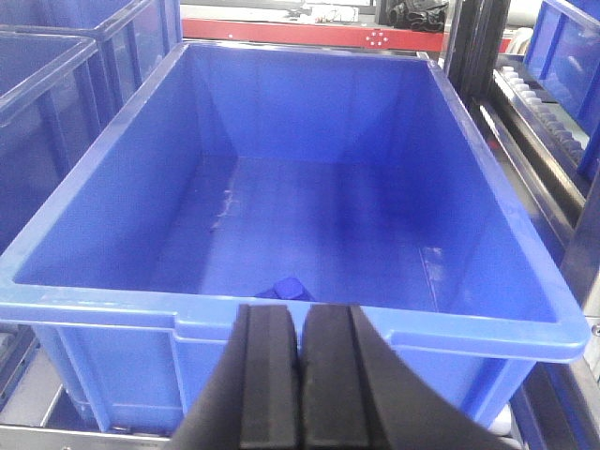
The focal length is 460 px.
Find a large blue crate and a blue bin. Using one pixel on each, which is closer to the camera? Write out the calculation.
Large blue crate: at (563, 53), depth: about 95.9 cm
Blue bin: at (307, 175), depth: about 68.5 cm
Compare the depths: 68.5 < 95.9
Answer: blue bin
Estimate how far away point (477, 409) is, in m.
0.317
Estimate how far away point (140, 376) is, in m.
0.316
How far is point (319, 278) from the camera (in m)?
0.517
